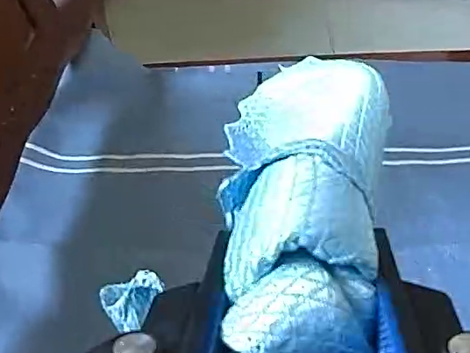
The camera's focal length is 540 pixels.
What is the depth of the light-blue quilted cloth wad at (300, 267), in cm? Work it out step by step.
Actual size ~ 3.0 cm
Edges: (224, 262), (376, 272)
Size in the image = sqrt((376 - 224)**2 + (272 - 262)**2) = 152 px
Distance = focal length * actual size / size in the image = 540 * 3.0 / 152 = 10.7 cm
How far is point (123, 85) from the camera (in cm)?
43.1
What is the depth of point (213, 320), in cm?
8.8
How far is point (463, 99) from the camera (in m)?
0.428
